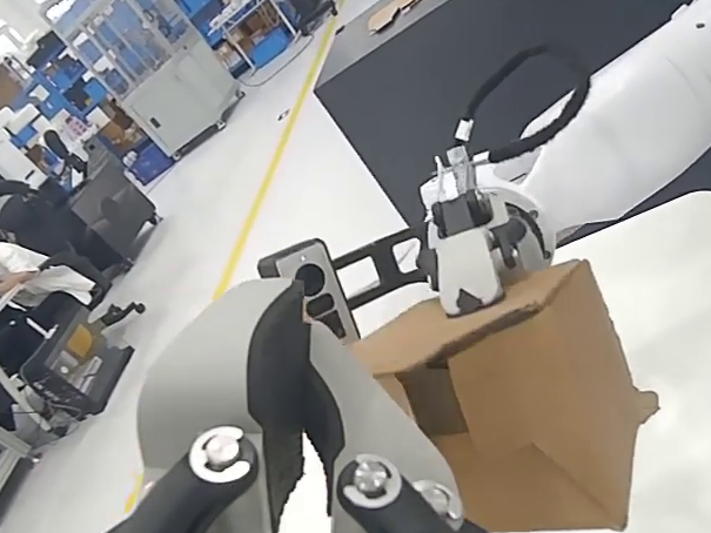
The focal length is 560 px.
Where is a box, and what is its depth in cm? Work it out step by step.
Pixel: (524, 391)
Edge pixels: (474, 314), (582, 528)
Size in pixels = sqrt((582 - 474)**2 + (528 - 314)**2) = 240 px
Physical size ~ 7.8 cm
Depth = focal length * physical size / size in pixels = 560 * 7.8 / 240 = 18.2 cm
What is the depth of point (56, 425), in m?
3.140
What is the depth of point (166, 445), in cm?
9.6
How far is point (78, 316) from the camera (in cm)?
308.9
